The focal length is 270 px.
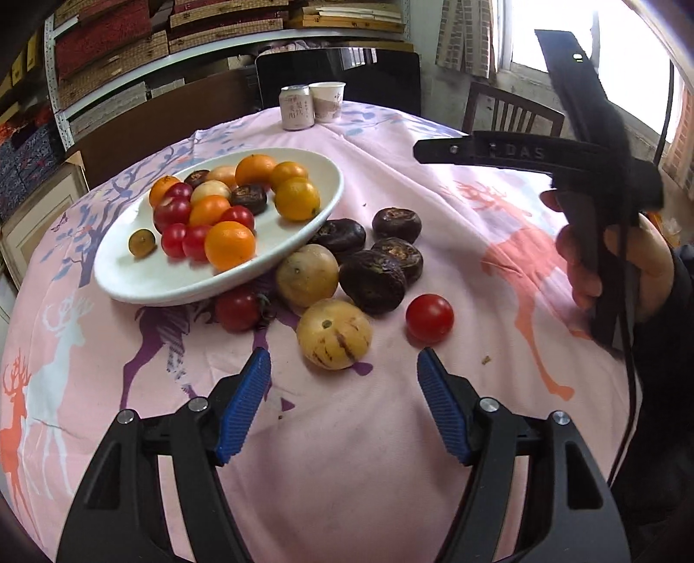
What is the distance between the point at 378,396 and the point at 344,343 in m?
0.038

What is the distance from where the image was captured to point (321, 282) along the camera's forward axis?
15.9cm

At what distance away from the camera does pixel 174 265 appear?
0.193m

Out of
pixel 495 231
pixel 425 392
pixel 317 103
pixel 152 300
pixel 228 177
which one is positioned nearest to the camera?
pixel 425 392

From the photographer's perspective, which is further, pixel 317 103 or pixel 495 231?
pixel 317 103

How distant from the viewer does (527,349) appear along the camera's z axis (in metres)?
0.139

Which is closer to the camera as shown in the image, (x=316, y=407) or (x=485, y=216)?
(x=316, y=407)

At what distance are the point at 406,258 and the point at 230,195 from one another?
0.167 metres

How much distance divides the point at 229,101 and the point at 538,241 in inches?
48.61

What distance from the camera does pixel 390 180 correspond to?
284 mm

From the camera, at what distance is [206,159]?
384 millimetres

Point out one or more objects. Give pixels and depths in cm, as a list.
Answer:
- tabletop (347, 433): 12.4 cm

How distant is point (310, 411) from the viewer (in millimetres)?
133

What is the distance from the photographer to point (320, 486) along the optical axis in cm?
10.4

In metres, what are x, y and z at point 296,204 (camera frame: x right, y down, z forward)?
(-0.037, -0.063, 0.200)

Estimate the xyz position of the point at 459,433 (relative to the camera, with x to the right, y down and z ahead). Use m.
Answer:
(0.036, 0.046, 0.068)

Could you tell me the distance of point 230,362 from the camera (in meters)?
0.152

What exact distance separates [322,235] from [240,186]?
0.348 feet
